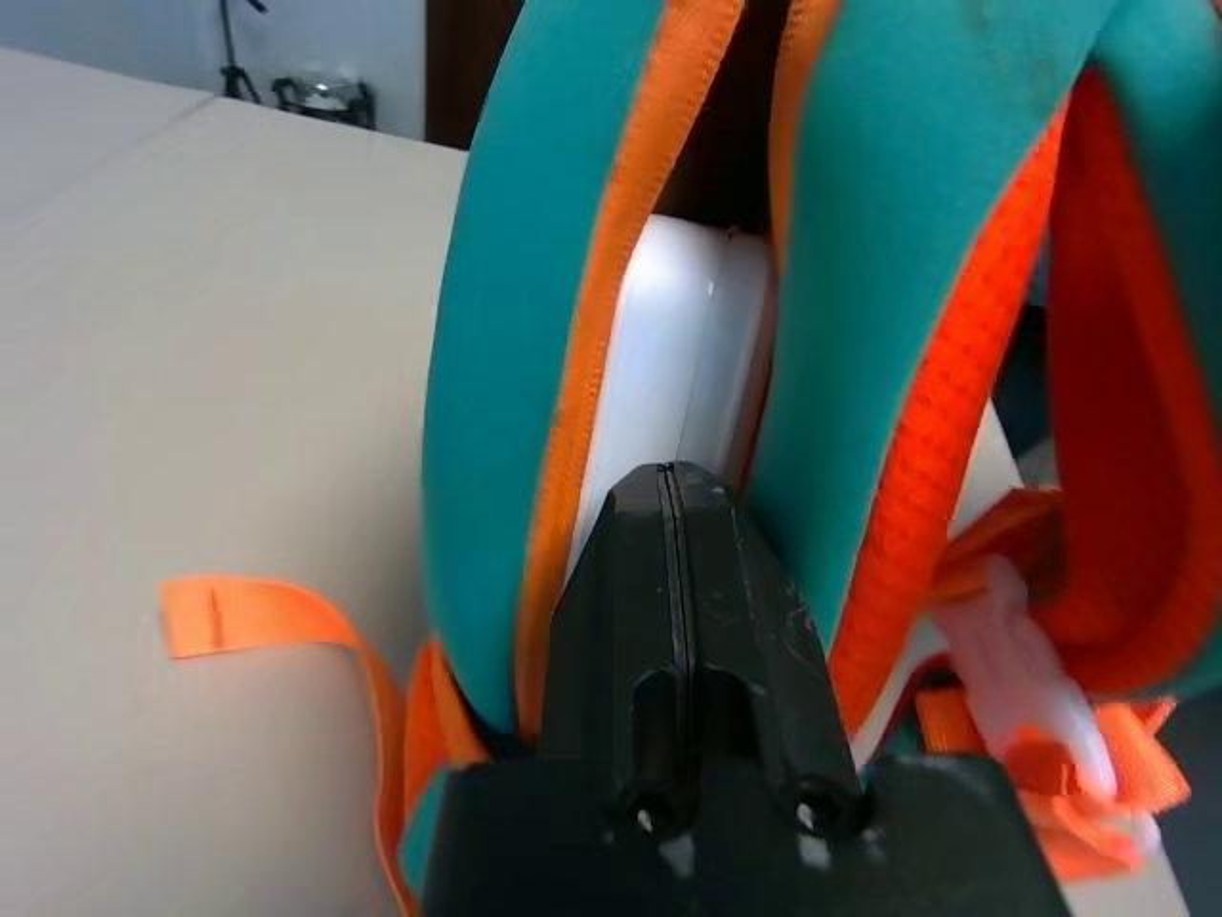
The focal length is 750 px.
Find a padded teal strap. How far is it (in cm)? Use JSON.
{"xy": [506, 390], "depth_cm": 12.0}
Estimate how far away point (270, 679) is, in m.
0.259
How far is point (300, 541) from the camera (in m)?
0.303
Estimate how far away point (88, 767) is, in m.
0.227
